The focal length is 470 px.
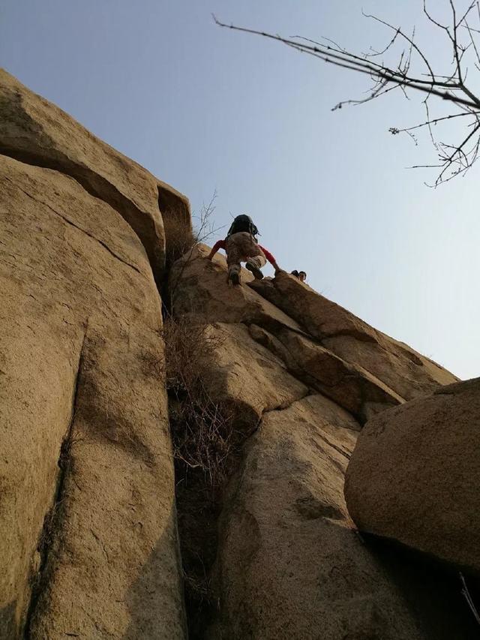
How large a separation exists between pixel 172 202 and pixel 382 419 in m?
6.39

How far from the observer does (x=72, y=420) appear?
3.17 metres

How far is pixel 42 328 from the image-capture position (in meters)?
3.19

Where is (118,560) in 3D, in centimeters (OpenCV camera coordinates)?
(-69, 136, 263)

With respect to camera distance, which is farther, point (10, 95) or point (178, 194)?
point (178, 194)

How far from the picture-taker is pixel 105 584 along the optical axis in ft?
8.17

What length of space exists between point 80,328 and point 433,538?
2824 millimetres

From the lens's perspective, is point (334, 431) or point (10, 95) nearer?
point (334, 431)

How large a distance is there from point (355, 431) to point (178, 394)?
2056 millimetres

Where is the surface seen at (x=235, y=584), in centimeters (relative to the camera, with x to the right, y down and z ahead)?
(-3, 165, 291)

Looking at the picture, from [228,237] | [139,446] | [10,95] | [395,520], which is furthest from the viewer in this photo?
[228,237]

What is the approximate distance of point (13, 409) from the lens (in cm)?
237

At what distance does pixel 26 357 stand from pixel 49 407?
32 centimetres

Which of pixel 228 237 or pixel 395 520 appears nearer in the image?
pixel 395 520

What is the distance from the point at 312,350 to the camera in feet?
19.0

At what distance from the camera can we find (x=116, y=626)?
236 centimetres

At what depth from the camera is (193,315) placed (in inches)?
237

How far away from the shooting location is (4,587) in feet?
6.53

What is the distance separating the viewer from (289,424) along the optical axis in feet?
14.7

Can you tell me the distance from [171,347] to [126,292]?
752mm

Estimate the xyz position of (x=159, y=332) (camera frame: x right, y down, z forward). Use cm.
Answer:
(-79, 12, 457)

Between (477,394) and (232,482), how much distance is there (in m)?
1.98

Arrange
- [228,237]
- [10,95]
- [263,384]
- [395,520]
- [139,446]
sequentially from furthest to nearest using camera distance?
[228,237]
[10,95]
[263,384]
[139,446]
[395,520]
